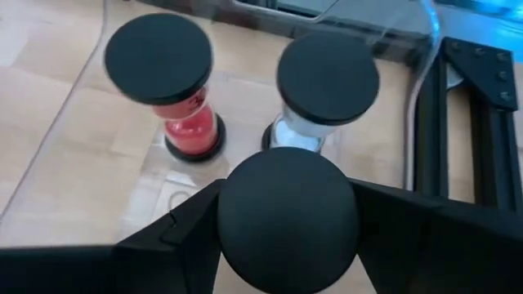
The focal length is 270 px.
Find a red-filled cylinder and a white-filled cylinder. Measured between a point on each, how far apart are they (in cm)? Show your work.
Red-filled cylinder: pixel (167, 91), depth ~ 11.0 cm
White-filled cylinder: pixel (326, 91), depth ~ 11.3 cm
Offset across the image ~ 6.6 cm
Depth offset = 11.3 - 11.0 = 0.3 cm
Straight-line distance = sqrt(offset across the image**2 + depth offset**2) = sqrt(6.6**2 + 0.3**2) = 6.6 cm
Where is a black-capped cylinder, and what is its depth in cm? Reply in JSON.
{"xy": [285, 220], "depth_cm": 8.2}
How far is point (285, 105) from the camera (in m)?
0.12
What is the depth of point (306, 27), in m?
0.24
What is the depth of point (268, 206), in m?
0.08
